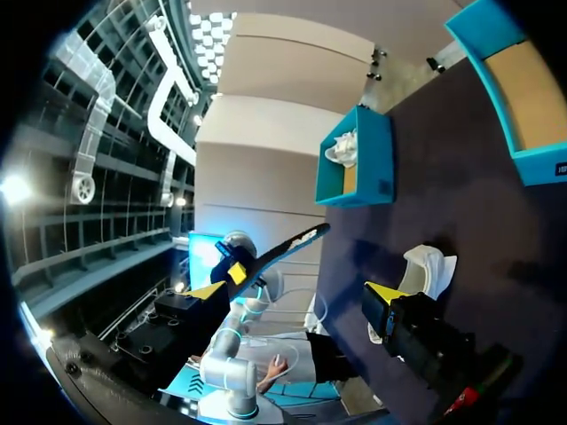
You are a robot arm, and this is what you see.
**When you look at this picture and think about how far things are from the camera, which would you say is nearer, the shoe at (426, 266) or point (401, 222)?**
the shoe at (426, 266)

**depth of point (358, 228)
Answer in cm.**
69.2 cm

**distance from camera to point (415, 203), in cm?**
40.4 cm

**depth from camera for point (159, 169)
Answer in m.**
5.327 m

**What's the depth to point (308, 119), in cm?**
193.5 cm

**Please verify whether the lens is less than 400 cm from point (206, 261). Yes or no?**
yes

